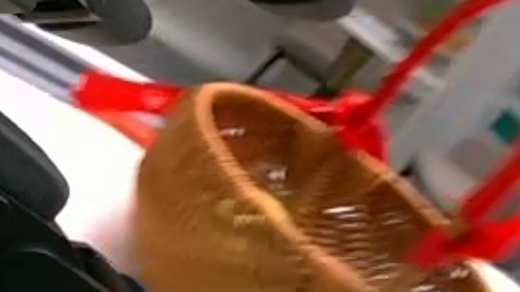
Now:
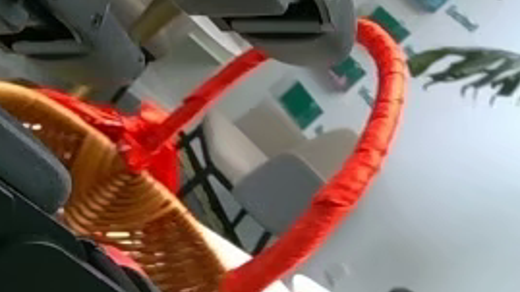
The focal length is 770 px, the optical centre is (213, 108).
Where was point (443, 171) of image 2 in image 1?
out of view
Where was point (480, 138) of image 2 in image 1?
out of view
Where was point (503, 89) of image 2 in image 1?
out of view
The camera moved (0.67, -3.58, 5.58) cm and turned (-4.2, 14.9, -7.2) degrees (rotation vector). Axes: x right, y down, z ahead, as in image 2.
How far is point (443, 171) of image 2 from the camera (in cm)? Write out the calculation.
Match in image 1: out of view, so can't triangulate
Estimated depth ≈ 309.7 cm
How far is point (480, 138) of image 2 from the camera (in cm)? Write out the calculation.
Match in image 1: out of view, so can't triangulate
Estimated depth ≈ 306.0 cm
